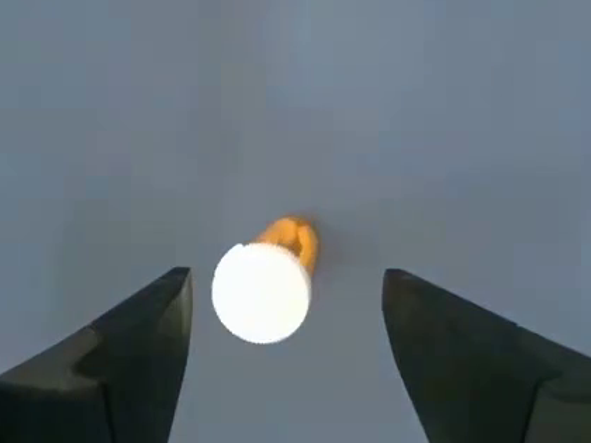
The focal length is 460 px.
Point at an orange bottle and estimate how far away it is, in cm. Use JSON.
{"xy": [265, 286], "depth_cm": 11.6}
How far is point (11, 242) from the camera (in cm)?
20.0
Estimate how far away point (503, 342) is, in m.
0.068
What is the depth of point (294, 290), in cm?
11.4
